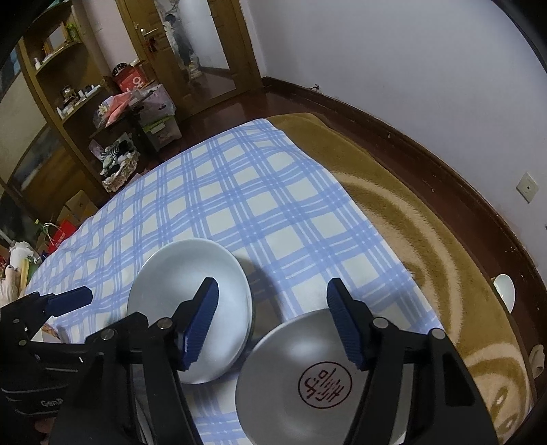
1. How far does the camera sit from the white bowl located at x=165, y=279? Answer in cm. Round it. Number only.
17
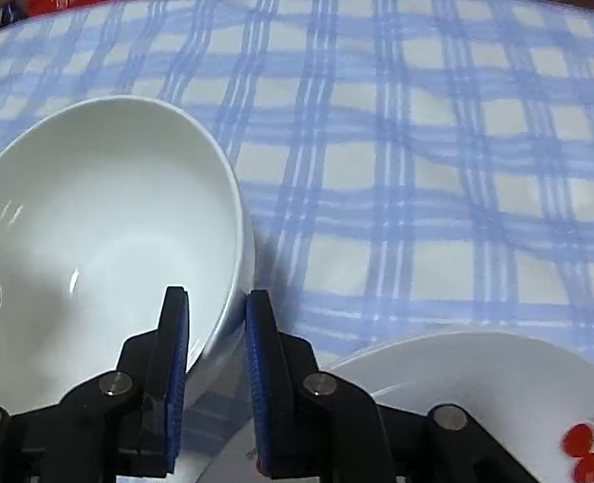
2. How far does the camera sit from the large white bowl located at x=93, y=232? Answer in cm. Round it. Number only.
18
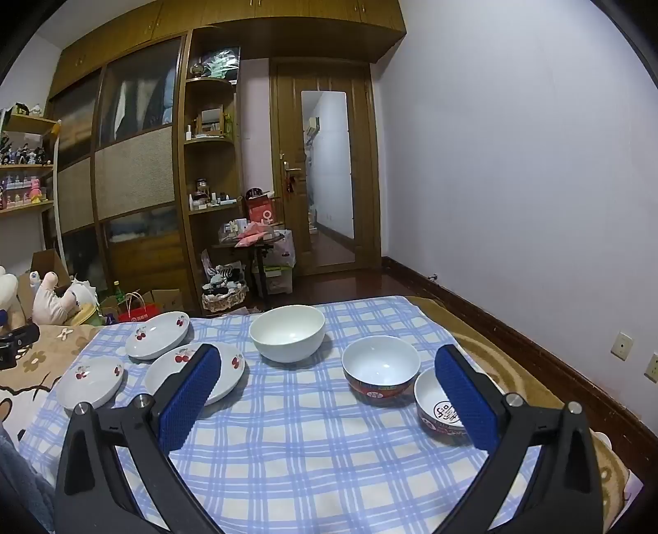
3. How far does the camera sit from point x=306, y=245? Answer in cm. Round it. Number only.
216
